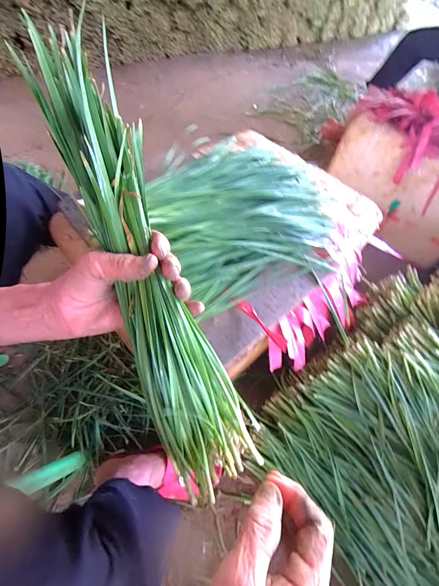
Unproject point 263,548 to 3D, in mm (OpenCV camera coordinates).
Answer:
(27, 157, 164)

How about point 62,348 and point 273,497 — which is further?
point 62,348

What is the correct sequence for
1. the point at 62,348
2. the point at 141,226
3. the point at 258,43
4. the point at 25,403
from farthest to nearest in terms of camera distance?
the point at 258,43 > the point at 62,348 > the point at 25,403 > the point at 141,226

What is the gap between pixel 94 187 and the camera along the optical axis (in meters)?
0.22

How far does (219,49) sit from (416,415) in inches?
84.02

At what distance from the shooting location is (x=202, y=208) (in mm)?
404

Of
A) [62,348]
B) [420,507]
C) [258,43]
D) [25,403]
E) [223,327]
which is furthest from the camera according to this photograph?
[258,43]

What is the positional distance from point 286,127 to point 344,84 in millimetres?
517

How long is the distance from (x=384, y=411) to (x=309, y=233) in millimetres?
329

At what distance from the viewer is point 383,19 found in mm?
1928

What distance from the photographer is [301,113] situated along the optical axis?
4.500 ft

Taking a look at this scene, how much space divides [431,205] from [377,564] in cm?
81.3

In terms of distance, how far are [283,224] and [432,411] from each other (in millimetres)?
387

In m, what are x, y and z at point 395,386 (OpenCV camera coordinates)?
(0.286, 0.153, 0.440)

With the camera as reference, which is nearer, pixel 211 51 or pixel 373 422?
pixel 373 422

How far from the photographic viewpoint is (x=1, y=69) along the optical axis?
52.84 inches

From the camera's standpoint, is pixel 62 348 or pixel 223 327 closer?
pixel 223 327

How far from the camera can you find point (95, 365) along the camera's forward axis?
2.058ft

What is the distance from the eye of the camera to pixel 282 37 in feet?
5.92

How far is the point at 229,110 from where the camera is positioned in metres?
1.31

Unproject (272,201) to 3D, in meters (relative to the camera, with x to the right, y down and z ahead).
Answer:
(0.088, -0.152, 0.449)

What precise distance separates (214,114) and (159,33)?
0.68 meters

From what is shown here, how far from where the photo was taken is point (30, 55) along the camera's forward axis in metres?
1.39
